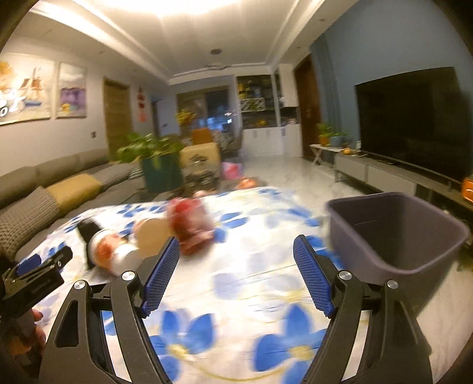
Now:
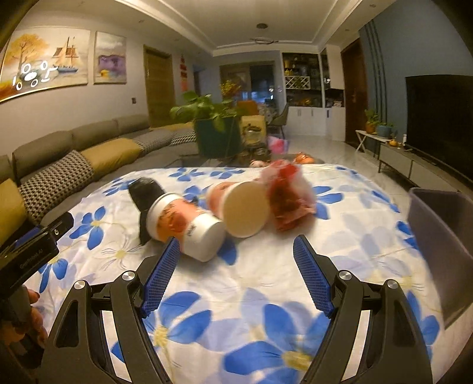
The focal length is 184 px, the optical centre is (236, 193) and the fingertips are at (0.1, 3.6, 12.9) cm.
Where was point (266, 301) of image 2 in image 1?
[166, 308]
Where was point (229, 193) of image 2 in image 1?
[140, 227]
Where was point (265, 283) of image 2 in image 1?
[169, 295]
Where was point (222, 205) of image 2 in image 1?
[138, 237]
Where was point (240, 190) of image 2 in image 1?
[148, 225]
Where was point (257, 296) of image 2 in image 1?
[161, 304]
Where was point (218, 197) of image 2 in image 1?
[136, 231]
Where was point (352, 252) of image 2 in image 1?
[236, 270]
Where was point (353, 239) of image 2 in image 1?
[242, 258]
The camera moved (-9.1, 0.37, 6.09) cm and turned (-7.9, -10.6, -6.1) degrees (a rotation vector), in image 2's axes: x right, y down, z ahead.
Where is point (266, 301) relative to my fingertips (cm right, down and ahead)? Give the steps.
Same point in image 1: (166, 308)
Lens distortion: too large to triangulate
Estimated depth ≈ 14.8 cm
Right of the camera ≈ 2.8 cm
Down from the camera ≈ 10.1 cm
Offset = (right, down, depth) − fingertips = (2.8, 10.1, 14.8) − (0.1, 3.6, 12.9) = (2.7, 6.5, 1.9) cm
If I closed now, would that point be between the fingertips? no
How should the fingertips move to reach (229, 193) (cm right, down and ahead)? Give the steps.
Same point in image 1: (140, 227)
Lens distortion: too large to triangulate
Estimated depth ≈ 20.9 cm
Right of the camera = (x − centre x) × depth ÷ focal length = (229 − 236) × 20.9 ÷ 184 = -0.8 cm
Down from the camera = (y − centre y) × depth ÷ focal length = (193 − 193) × 20.9 ÷ 184 = 0.0 cm
Offset = (right, down, depth) − fingertips = (-0.8, 0.0, 20.9) − (0.1, 3.6, 12.9) = (-0.9, -3.6, 8.0) cm
If I closed now, would that point be between the fingertips? no
